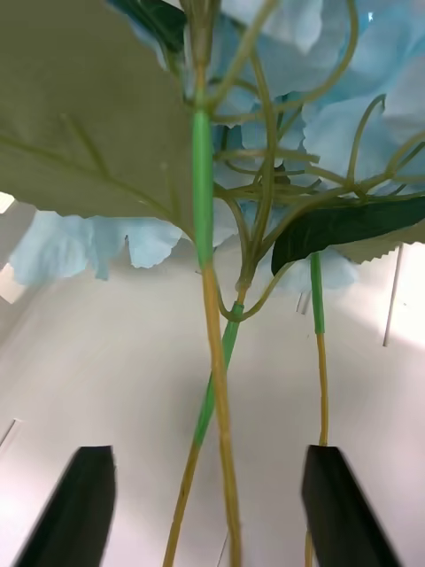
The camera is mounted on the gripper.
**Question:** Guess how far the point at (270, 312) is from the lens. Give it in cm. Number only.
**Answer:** 19.5

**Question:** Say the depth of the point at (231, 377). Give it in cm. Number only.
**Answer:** 17.7

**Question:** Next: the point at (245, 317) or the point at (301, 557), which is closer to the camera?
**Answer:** point at (301, 557)

